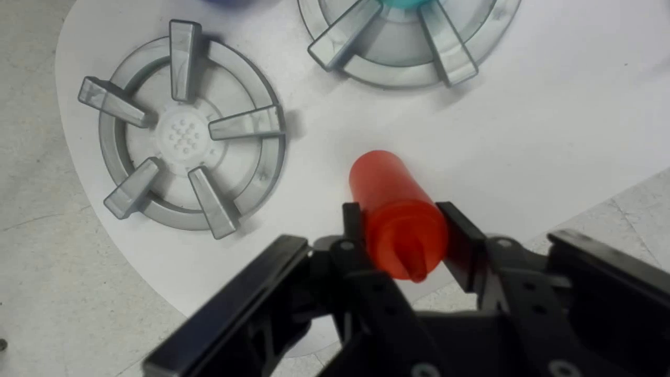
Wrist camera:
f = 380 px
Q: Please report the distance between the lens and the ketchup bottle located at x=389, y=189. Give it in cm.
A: 16 cm
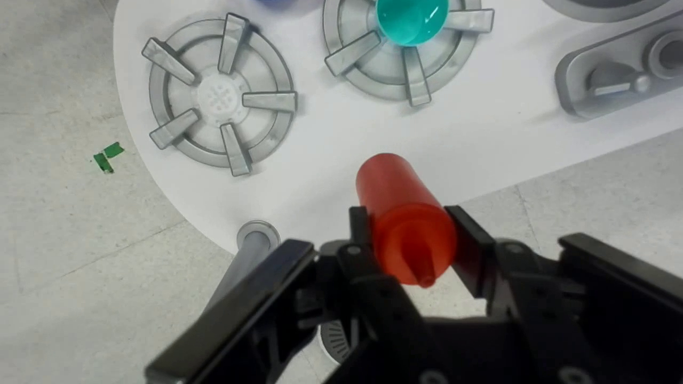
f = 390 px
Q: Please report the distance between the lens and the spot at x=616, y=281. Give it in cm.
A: 11 cm
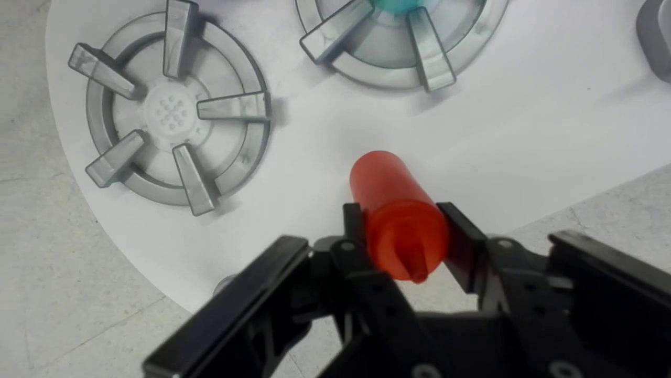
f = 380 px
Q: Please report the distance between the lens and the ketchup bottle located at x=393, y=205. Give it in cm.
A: 15 cm
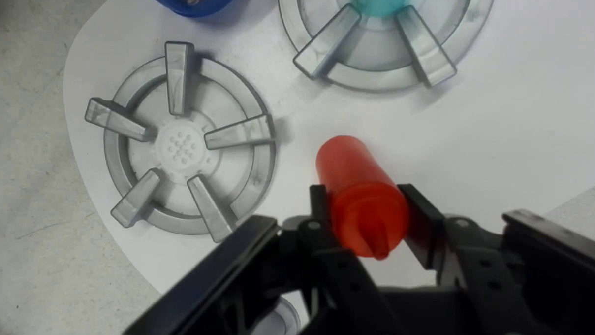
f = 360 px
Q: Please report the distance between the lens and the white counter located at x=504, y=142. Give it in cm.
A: 23 cm
